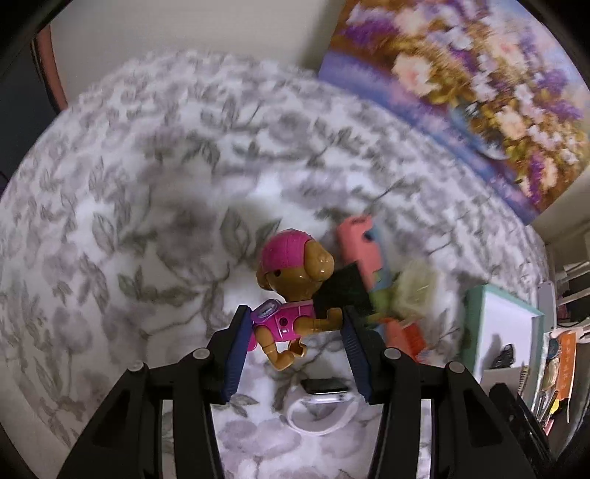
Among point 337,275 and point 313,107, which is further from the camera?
point 313,107

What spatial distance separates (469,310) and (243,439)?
282mm

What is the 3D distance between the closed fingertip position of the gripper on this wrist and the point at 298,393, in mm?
73

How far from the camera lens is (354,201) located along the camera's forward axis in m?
0.234

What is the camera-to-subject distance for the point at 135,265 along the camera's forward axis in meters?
0.169

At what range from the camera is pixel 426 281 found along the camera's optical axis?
7.44 inches

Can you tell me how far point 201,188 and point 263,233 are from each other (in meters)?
0.077

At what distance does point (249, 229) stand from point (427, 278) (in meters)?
0.176

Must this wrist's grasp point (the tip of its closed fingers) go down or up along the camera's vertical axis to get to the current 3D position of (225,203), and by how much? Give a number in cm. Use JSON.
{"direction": "up", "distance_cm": 8.3}

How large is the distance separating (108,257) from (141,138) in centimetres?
16.0

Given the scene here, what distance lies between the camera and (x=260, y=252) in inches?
7.75

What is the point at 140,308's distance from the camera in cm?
15.9

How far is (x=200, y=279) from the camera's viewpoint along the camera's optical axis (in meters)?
0.179

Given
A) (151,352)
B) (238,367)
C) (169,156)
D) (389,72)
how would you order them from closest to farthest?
(238,367) → (151,352) → (169,156) → (389,72)

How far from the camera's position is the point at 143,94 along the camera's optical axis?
0.245 m

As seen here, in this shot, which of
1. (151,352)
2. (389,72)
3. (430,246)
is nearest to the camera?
(151,352)

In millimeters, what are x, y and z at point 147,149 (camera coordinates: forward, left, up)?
(211, 177, 127)

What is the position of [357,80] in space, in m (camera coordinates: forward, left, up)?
(0.294, -0.109, 0.298)

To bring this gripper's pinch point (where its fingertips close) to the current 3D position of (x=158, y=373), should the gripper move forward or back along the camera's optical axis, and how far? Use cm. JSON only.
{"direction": "back", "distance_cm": 6.6}

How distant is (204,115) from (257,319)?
0.898 feet

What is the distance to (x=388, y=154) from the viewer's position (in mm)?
274

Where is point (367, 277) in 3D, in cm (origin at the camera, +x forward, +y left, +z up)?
(18.8, -6.4, -2.0)

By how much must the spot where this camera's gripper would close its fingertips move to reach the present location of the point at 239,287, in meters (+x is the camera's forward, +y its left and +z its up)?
(0.053, 0.045, 0.006)

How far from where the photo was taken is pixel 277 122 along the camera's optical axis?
256 millimetres

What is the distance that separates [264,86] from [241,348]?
362 millimetres

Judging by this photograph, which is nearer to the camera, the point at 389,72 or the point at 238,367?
the point at 238,367

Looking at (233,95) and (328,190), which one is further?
(233,95)
